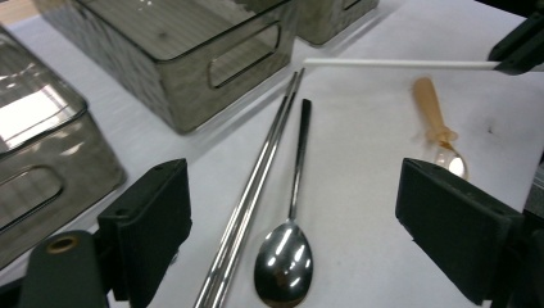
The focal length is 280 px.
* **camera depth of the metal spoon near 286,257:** 17 cm
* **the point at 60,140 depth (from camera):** 14 cm
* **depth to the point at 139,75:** 21 cm
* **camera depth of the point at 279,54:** 27 cm
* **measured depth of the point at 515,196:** 23 cm
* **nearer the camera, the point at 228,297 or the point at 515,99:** the point at 228,297
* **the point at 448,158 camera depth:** 24 cm
